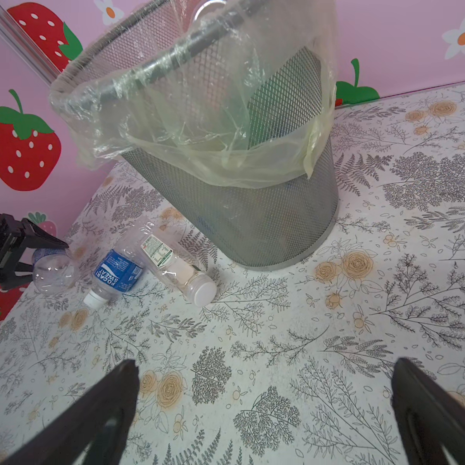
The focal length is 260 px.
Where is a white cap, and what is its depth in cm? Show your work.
Location: (201, 289)
Edge pixels: (190, 280), (211, 301)
Size in pixels = sqrt((211 - 190)**2 + (301 - 280)**2) = 30 px
Actual size ~ 4.2 cm
Distance from the camera = focal length * actual size / size in pixels = 260 * 4.2 / 30 = 36.4 cm
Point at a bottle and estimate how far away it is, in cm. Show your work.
Location: (54, 267)
Edge pixels: (54, 248), (55, 293)
Size in pixels = sqrt((55 - 54)**2 + (293 - 248)**2) = 45 px
Actual size ~ 8.3 cm
Distance from the camera = focal length * actual size / size in pixels = 260 * 8.3 / 45 = 48.0 cm
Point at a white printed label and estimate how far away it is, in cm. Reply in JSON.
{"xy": [154, 247], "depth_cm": 41.8}
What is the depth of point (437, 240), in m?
0.320
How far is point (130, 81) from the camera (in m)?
0.159
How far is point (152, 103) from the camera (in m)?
0.167
